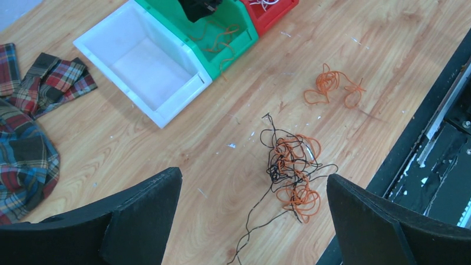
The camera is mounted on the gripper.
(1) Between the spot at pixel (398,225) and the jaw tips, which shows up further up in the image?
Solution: In the image, the jaw tips appear further up.
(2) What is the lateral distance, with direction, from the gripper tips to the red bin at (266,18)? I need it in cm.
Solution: It comes to 1.5cm right.
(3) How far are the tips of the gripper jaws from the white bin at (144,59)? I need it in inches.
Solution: 16.6in, roughly.
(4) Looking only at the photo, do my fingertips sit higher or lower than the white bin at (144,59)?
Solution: In the photo, the fingertips appear lower than the white bin at (144,59).
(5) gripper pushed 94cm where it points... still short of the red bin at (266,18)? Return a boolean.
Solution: False
